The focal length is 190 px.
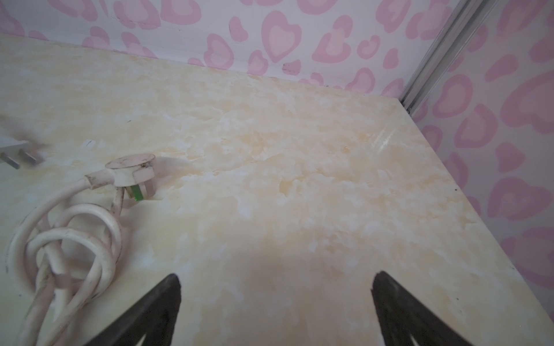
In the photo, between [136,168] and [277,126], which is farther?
[277,126]

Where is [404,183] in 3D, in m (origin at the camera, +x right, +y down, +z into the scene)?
(0.169, 0.012, 0.253)

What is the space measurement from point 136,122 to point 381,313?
0.299m

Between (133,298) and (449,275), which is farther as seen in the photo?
(449,275)

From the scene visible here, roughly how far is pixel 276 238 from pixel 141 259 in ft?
0.362

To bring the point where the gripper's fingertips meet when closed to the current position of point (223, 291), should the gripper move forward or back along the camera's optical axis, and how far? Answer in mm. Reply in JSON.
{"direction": "forward", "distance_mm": 53}

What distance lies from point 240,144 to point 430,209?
0.245 m

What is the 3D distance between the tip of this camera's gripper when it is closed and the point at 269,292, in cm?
6.9

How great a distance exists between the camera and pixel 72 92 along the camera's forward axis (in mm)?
262

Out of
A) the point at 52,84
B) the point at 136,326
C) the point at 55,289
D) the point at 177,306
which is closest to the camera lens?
the point at 136,326

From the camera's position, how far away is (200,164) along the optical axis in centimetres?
22.0

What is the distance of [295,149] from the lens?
261mm

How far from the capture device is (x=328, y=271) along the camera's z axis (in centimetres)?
17.0

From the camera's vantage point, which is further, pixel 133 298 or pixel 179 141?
pixel 179 141

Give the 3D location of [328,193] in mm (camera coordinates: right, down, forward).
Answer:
(62, 21, 224)

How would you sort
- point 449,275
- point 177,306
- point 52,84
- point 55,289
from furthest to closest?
point 52,84, point 449,275, point 55,289, point 177,306

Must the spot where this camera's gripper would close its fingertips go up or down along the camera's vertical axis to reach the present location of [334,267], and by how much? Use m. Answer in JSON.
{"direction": "down", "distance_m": 0.027}

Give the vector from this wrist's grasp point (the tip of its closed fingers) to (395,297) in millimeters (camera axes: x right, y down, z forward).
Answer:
(47, -5, -18)

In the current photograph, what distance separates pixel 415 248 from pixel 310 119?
207 millimetres

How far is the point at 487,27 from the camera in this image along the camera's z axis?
304 millimetres

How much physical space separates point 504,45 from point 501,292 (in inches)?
12.72

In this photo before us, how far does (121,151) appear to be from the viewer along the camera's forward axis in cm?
21.4

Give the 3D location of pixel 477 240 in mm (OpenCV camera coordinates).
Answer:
(227, 69, 216)

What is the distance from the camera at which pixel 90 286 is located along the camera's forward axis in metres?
0.126

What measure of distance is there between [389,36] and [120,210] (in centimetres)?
45.5

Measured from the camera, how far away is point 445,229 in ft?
0.714

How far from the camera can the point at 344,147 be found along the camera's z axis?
280mm
